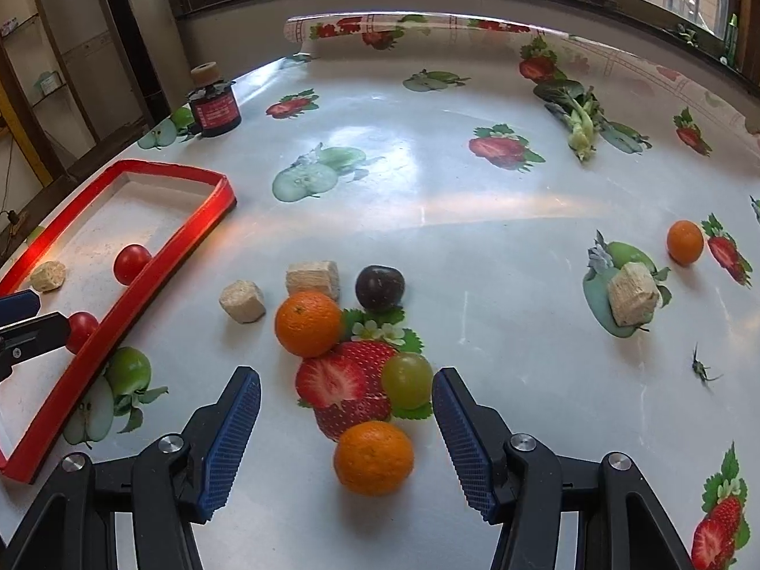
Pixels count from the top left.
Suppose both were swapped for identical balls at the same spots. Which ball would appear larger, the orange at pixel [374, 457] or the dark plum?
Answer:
the orange
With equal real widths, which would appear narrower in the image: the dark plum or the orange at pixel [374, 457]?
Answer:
the dark plum
